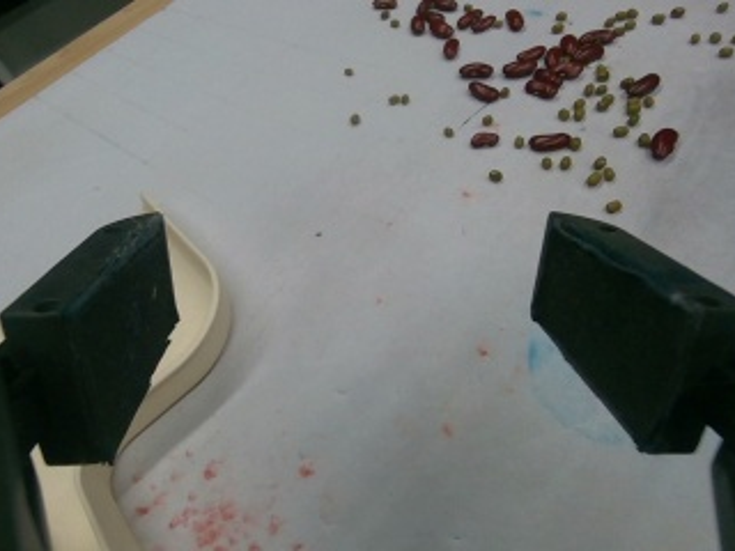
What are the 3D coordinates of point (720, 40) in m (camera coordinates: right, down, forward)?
(0.159, -0.106, 0.237)

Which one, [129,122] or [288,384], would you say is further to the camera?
[129,122]

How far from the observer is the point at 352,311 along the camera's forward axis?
0.616 ft

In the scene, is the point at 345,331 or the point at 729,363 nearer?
the point at 729,363

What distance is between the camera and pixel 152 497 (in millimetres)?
158

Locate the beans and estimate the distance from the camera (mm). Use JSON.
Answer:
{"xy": [540, 70], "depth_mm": 243}

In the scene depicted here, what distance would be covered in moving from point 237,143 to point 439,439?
0.184m

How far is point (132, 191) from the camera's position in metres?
0.254

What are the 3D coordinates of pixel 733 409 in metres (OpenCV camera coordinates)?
(0.051, 0.019, 0.074)

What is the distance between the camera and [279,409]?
0.555 feet

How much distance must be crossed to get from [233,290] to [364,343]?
0.062m

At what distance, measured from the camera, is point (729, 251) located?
0.176 metres

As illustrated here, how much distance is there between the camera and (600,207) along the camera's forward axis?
0.195m

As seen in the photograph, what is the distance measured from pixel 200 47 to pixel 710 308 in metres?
0.344

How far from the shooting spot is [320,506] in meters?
0.149

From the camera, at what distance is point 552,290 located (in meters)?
0.105

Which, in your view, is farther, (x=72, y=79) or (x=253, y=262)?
(x=72, y=79)

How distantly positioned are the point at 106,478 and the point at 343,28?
0.907 feet
